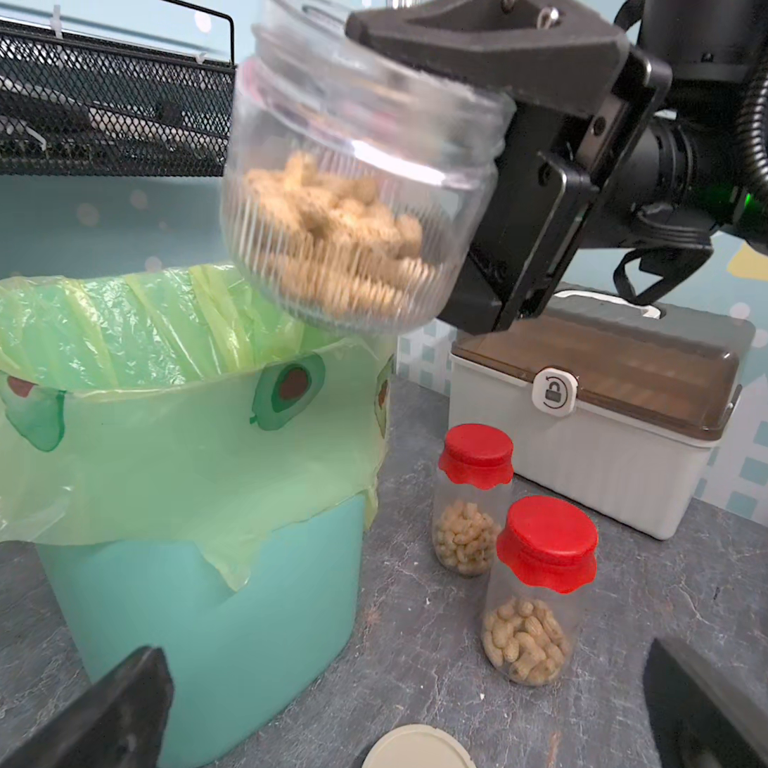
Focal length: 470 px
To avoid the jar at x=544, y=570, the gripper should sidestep left.
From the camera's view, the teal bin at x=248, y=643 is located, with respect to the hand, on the left.
